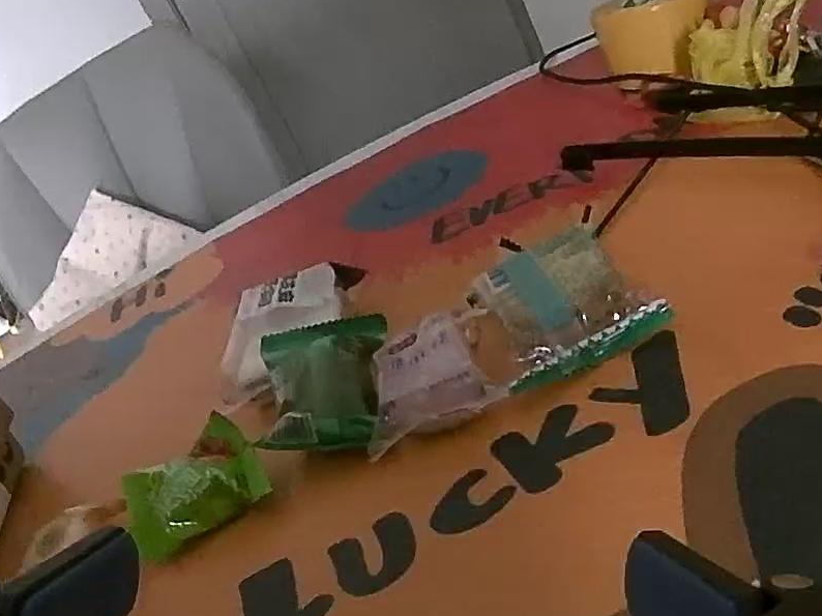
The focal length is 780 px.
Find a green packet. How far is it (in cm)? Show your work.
Pixel: (178, 499)
Edge pixels: (170, 463), (217, 528)
Apparent size = sqrt((217 - 170)**2 + (528 - 463)**2) = 80 px
Actual size ~ 3.1 cm
Depth = focal length * actual size / apparent size = 780 * 3.1 / 80 = 30.2 cm
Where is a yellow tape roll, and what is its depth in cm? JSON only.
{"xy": [644, 27], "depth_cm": 41.9}
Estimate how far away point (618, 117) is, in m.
0.431
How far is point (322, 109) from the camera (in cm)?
197.6
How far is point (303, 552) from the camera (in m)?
0.263
